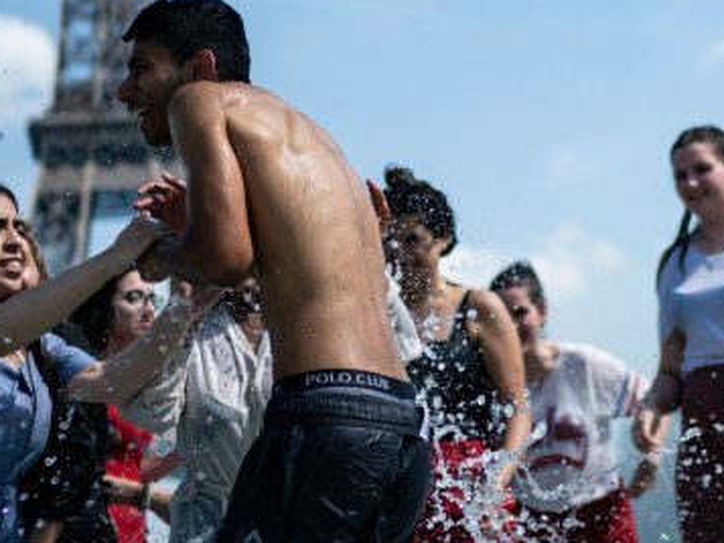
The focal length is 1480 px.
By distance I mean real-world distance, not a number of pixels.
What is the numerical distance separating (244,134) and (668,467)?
3.68 metres

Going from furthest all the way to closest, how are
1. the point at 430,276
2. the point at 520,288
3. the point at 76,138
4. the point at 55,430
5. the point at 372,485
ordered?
the point at 76,138
the point at 520,288
the point at 430,276
the point at 55,430
the point at 372,485

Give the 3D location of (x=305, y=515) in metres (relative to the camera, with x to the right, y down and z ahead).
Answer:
(-0.13, 0.55, 3.33)

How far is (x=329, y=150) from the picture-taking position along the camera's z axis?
374 cm

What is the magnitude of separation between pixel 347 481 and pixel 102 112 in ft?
148

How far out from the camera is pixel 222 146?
348cm

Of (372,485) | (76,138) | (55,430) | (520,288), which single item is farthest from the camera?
(76,138)

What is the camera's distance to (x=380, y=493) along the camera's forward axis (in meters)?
3.44

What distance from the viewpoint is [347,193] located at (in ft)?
12.0

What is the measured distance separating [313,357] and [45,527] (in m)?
1.90

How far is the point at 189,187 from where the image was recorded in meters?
3.48

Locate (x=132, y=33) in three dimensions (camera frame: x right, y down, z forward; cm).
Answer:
(-62, -64, 402)

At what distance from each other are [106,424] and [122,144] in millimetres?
41554

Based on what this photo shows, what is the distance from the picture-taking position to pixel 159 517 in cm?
640

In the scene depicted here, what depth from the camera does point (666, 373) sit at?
6443 mm

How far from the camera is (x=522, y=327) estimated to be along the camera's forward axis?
7424 millimetres

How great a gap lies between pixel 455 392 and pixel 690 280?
4.11 ft

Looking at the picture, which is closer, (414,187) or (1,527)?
(1,527)

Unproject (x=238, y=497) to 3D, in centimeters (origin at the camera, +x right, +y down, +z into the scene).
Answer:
(-28, 52, 339)

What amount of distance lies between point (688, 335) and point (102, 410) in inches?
99.5

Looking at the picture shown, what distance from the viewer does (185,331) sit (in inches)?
175

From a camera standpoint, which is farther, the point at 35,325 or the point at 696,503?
the point at 696,503
